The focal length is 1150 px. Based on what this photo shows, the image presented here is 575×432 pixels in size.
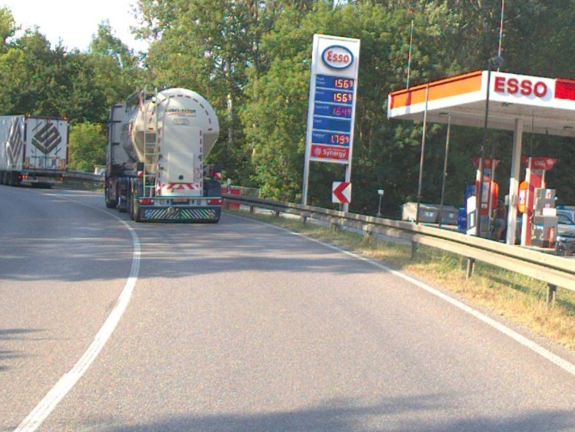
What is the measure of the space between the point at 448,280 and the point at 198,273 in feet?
12.9

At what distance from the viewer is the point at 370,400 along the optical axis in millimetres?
8001

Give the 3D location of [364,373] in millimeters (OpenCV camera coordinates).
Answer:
(608, 1174, 9024)

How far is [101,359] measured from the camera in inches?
377

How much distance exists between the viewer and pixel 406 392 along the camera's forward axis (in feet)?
27.0

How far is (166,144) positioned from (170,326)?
71.4 feet

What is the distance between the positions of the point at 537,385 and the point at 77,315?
571 centimetres

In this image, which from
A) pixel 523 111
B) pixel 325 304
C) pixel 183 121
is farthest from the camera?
pixel 523 111

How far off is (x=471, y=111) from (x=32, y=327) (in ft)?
107

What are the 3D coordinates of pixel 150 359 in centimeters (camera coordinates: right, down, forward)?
(-114, 114, 969)

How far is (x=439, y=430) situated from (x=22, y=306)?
752cm

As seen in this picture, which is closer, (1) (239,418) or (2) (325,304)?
(1) (239,418)

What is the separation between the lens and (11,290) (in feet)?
49.6

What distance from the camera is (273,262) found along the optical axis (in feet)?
66.0

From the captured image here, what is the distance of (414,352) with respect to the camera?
10299 mm

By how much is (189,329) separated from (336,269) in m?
7.57

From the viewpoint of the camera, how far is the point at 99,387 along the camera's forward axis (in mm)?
8510

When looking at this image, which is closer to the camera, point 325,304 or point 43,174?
point 325,304

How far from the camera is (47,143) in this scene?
6623 centimetres

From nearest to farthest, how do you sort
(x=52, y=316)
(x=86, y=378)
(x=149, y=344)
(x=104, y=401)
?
(x=104, y=401) → (x=86, y=378) → (x=149, y=344) → (x=52, y=316)

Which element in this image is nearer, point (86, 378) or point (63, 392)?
point (63, 392)

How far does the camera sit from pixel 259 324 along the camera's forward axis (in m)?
11.9

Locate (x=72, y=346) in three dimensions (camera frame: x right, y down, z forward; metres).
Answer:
(-1.90, 1.10, 10.33)
